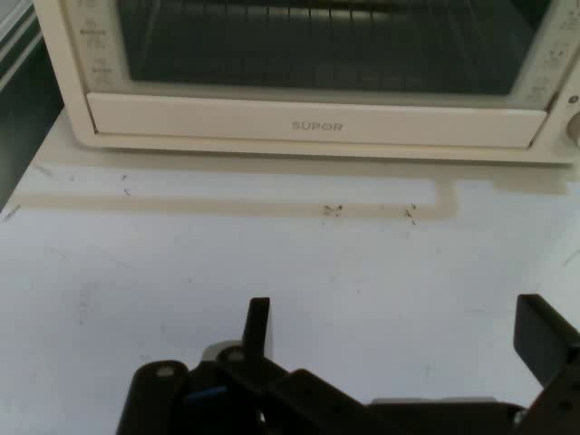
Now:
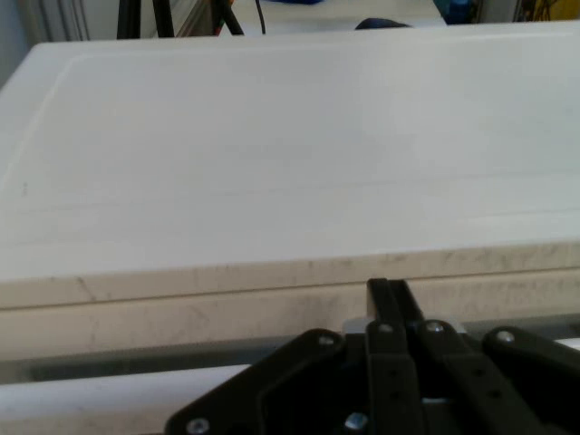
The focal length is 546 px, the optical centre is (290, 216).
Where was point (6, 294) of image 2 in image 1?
out of view
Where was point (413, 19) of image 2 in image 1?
out of view
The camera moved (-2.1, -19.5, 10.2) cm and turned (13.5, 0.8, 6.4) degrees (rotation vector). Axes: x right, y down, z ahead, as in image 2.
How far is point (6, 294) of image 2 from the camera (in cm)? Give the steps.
In image 1: out of view, so can't triangulate
Depth by eye ≈ 23.8 cm
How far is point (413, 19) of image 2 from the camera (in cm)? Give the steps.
In image 1: out of view, so can't triangulate
Depth by eye ≈ 153.5 cm
